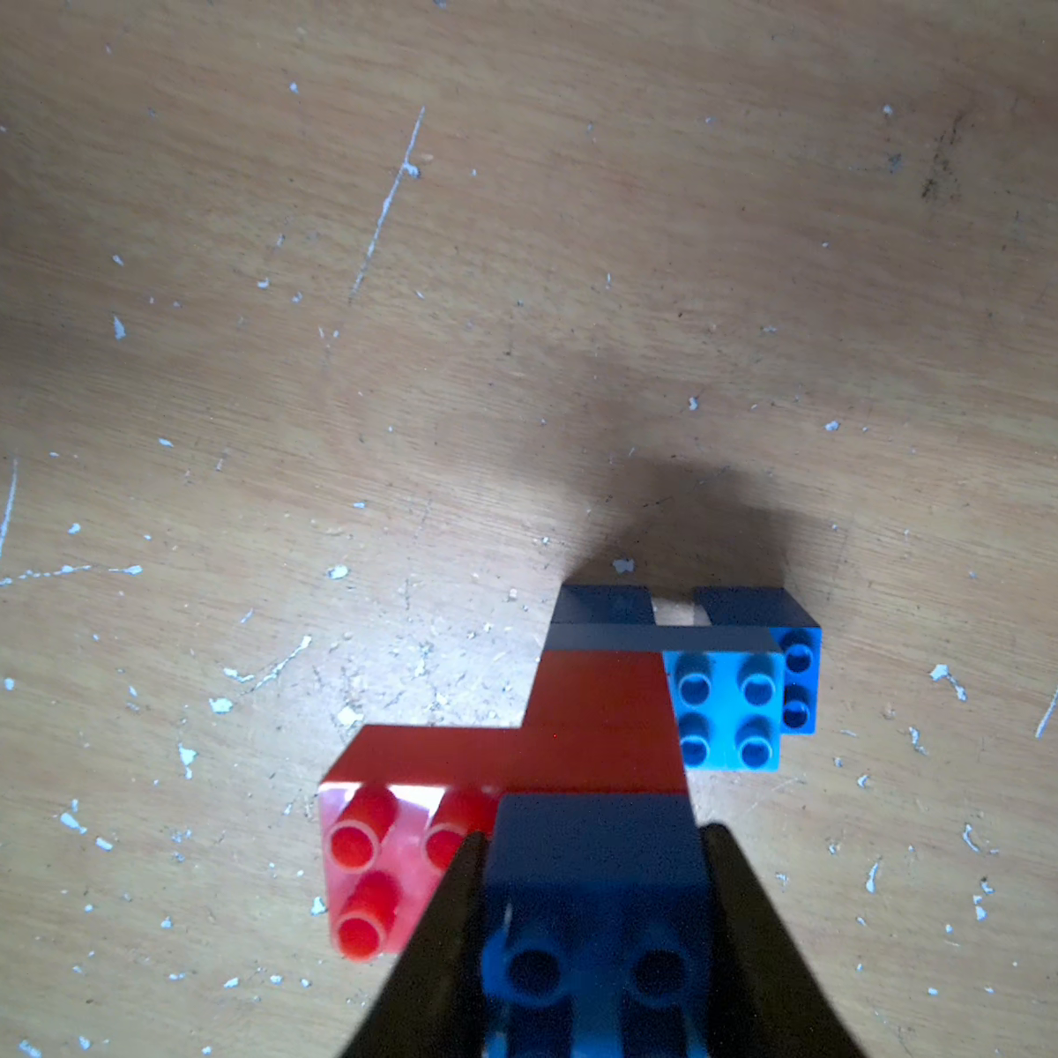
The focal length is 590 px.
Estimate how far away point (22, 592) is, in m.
0.220
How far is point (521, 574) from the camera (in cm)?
20.9
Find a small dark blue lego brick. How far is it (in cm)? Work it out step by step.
Pixel: (598, 887)
Edges: (486, 926), (711, 926)
Apparent span = 711 - 486 = 225 px
True span ≈ 2.7 cm
Depth = focal length * true span / apparent span = 590 * 2.7 / 225 = 7.1 cm
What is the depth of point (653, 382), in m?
0.196
